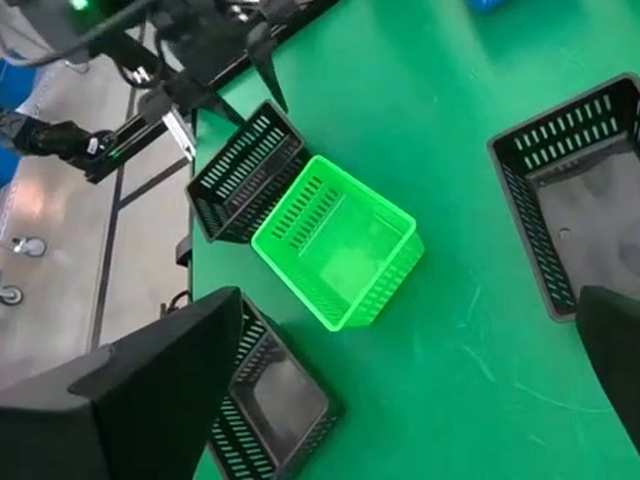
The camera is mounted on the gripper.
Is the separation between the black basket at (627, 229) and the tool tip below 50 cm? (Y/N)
Y.

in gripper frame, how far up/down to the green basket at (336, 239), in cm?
12.5 down

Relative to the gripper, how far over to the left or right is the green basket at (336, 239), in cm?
4.1 to the left

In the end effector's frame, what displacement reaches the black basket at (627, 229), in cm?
17.8 to the right; 6.3 down; 21.4 forward

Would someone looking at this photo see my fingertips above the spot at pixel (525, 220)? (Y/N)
N.

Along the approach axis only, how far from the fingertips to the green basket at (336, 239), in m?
0.348

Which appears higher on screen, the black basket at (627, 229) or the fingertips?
The black basket at (627, 229).

